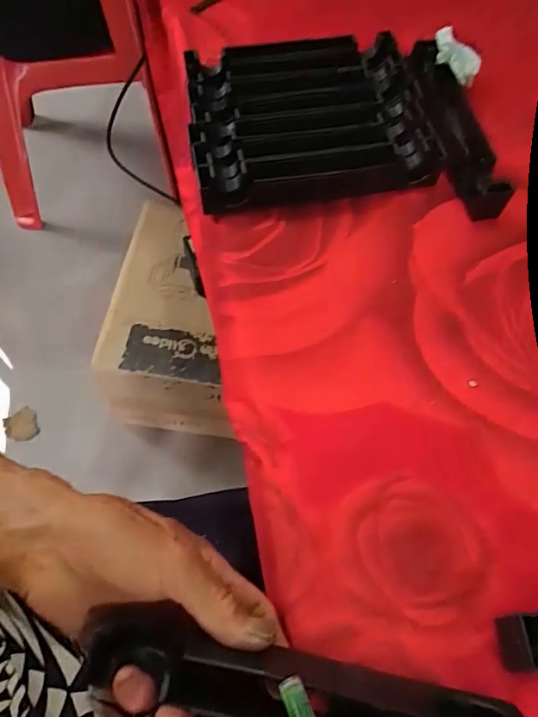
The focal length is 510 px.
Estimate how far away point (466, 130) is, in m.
0.443
